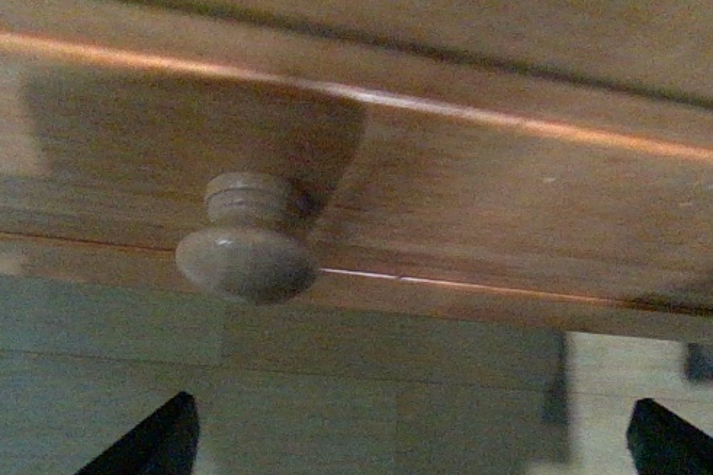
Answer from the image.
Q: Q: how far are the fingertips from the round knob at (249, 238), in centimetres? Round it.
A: 4
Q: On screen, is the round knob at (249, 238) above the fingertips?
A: yes
